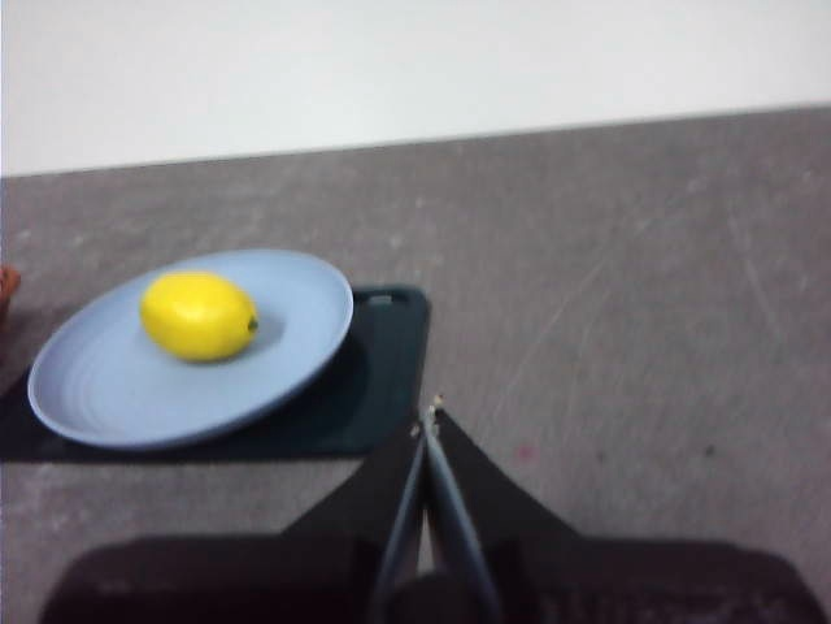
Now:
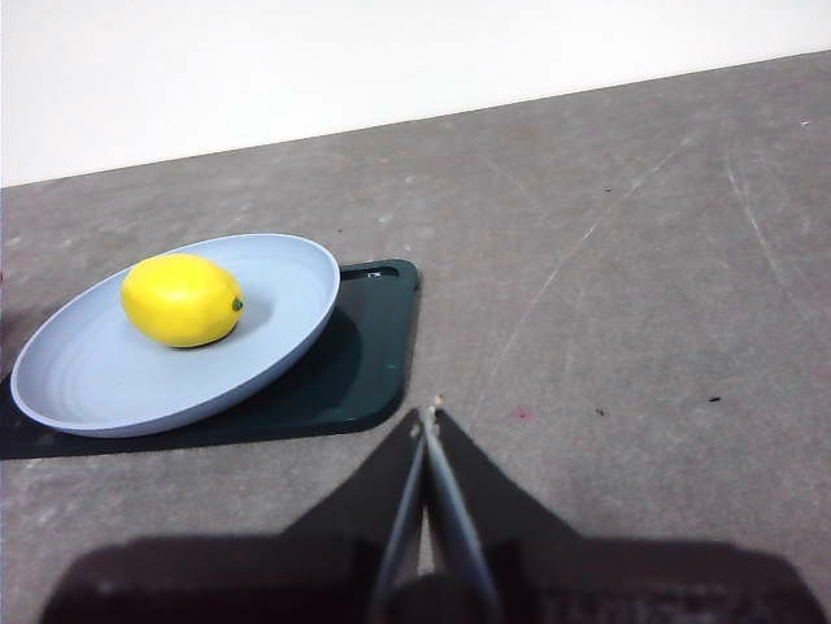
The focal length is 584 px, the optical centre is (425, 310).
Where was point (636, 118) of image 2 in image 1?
[644, 158]
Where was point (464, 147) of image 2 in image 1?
[474, 173]
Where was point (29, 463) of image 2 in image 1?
[40, 468]
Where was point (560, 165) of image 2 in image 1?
[568, 200]
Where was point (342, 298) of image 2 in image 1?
[353, 323]
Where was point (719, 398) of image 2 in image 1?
[714, 451]
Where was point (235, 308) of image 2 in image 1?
[251, 329]
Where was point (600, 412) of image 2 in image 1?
[600, 457]
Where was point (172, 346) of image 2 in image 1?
[186, 360]
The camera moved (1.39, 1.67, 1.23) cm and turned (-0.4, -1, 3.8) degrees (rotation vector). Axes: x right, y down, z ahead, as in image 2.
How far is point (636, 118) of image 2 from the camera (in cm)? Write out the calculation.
In image 1: (644, 158)
Lens distortion: small
Corrected for the turn = (644, 158) rotated by (0.4, 1, -3.8) degrees = (645, 138)
Shift in y = 138 − 118 = 20 px
Pixels from centre = 138 − 310 = -172 px
Depth = (focal length × move down − pixels from centre × move ahead) ÷ shift = (584 × 1.67 − (-172) × 1.23) ÷ 20 = (975.28 − (-211.56)) ÷ 20 = 1186.84 ÷ 20 = 59.3 cm
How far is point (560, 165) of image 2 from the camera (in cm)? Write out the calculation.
In image 1: (568, 200)
Lens distortion: small
Corrected for the turn = (568, 200) rotated by (0.4, 1, -3.8) degrees = (571, 186)
Shift in y = 186 − 165 = 21 px
Pixels from centre = 186 − 310 = -124 px
Depth = (focal length × move down − pixels from centre × move ahead) ÷ shift = (584 × 1.67 − (-124) × 1.23) ÷ 21 = (975.28 − (-152.52)) ÷ 21 = 1127.8 ÷ 21 = 53.7 cm
